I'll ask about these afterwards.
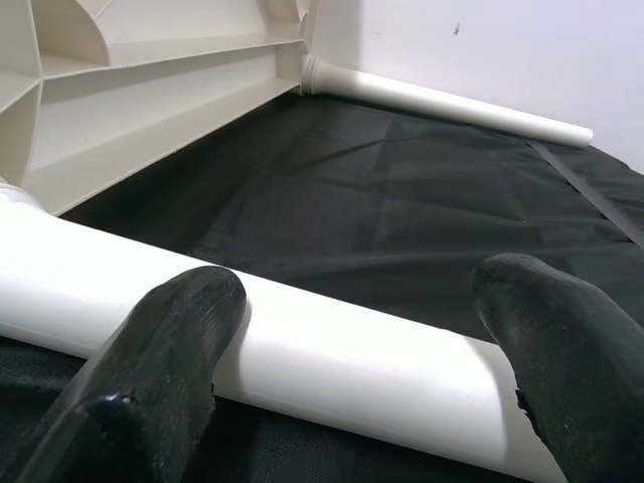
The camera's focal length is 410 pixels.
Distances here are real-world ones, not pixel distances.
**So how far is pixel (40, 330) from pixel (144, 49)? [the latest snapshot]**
~0.178 m

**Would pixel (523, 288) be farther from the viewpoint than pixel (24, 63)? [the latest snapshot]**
No

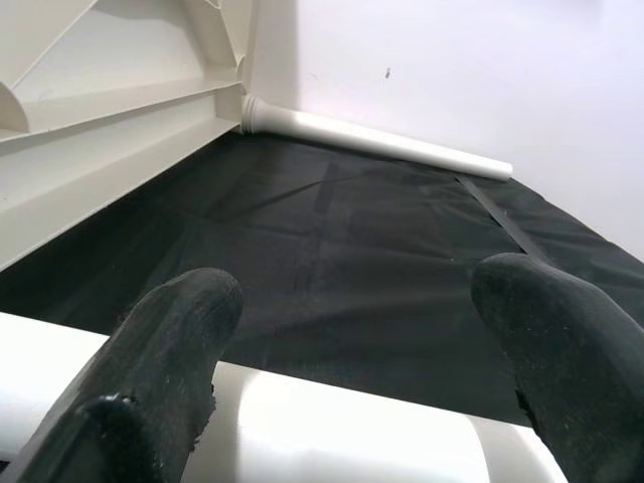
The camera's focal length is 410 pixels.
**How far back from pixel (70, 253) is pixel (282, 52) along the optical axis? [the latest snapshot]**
~0.340 m

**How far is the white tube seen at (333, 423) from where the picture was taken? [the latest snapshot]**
~0.104 m

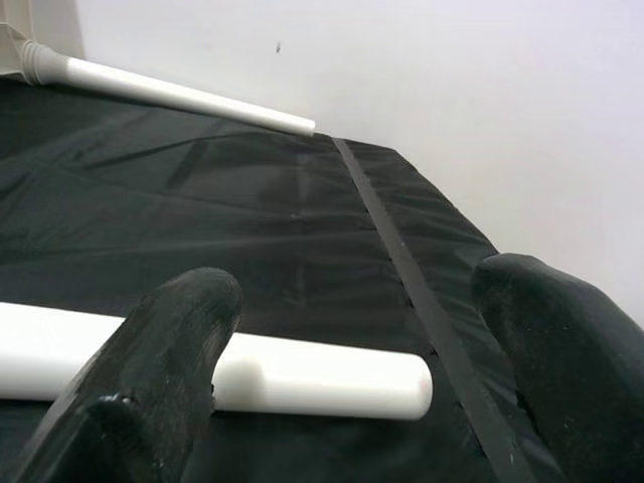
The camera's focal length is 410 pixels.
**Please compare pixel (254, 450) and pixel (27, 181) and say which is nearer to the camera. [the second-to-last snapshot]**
Pixel (254, 450)

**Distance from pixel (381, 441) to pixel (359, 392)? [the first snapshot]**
~0.020 m

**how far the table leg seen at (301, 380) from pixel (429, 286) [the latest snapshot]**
~0.151 m

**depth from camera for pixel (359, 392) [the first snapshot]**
~0.101 m

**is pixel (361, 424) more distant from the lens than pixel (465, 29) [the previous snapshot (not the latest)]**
No

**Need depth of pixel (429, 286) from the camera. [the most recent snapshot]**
~0.277 m

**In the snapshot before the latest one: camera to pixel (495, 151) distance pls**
~0.576 m

